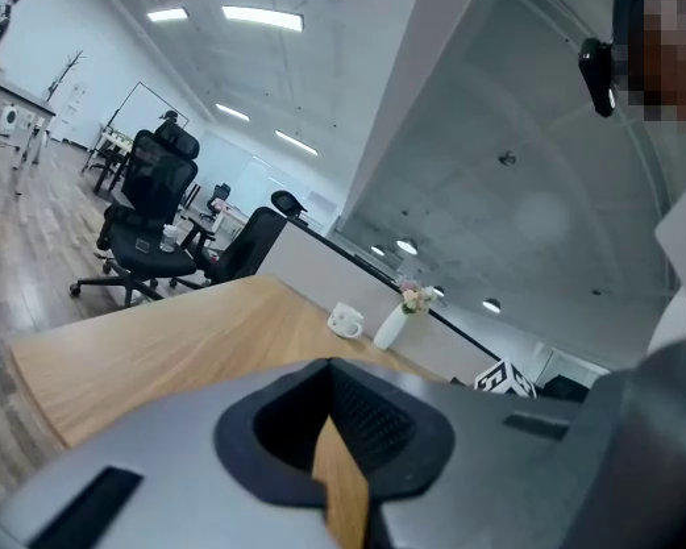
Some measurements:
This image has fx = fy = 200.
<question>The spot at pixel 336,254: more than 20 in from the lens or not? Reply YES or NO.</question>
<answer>YES.</answer>
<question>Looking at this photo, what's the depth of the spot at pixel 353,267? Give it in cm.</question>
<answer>Around 83.6 cm.</answer>
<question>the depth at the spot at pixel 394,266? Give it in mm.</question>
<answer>Around 6871 mm.</answer>
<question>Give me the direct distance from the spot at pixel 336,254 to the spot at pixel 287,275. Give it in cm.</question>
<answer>Around 22.4 cm.</answer>
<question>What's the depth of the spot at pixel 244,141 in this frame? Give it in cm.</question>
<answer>Around 420.9 cm.</answer>
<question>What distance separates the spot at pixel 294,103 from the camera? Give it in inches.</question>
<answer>Around 127.2 in.</answer>
